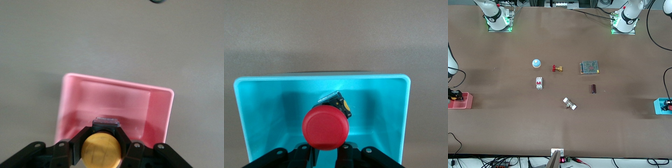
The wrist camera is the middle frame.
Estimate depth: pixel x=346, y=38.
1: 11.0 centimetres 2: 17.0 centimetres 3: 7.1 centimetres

2

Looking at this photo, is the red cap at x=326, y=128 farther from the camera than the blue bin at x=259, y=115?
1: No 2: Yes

1

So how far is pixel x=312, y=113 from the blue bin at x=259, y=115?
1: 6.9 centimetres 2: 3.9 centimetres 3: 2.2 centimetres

1

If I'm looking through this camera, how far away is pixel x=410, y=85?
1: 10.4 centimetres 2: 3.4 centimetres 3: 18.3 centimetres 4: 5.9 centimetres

3

